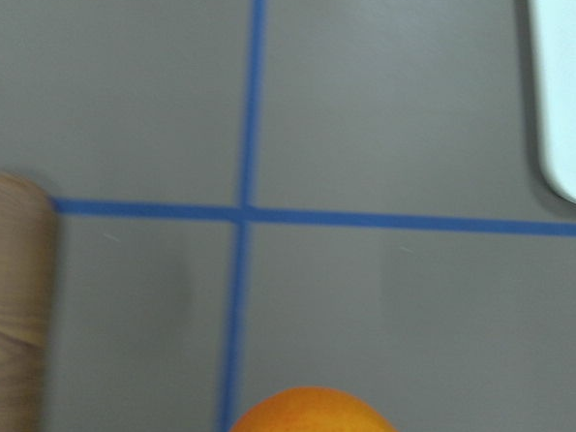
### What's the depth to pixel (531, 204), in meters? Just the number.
0.329

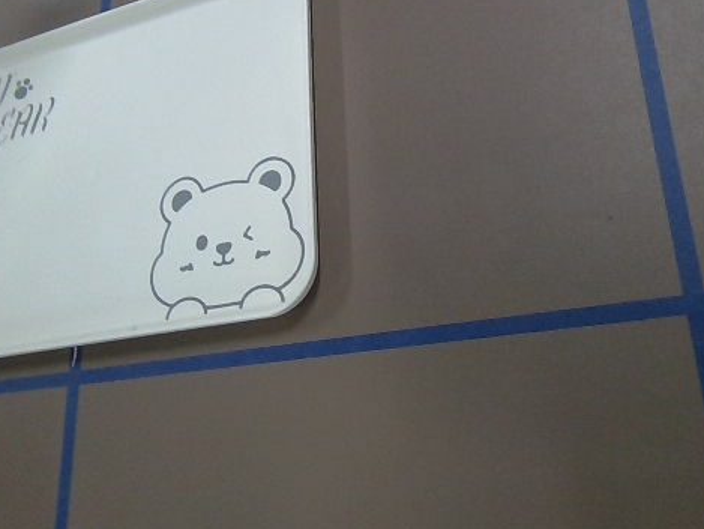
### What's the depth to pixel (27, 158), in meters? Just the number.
0.558

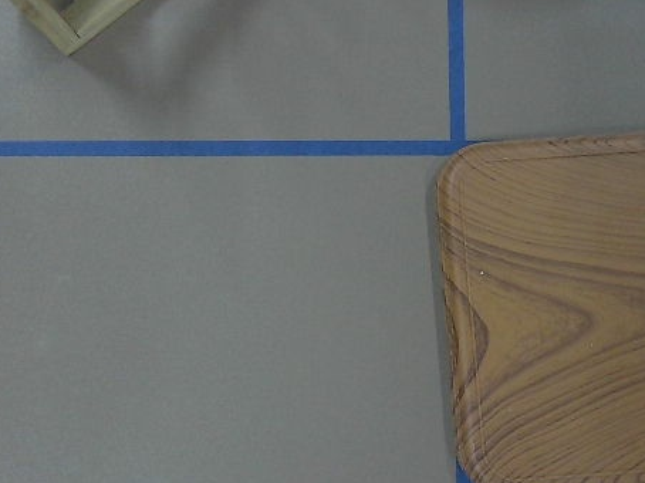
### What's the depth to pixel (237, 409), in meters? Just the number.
0.413

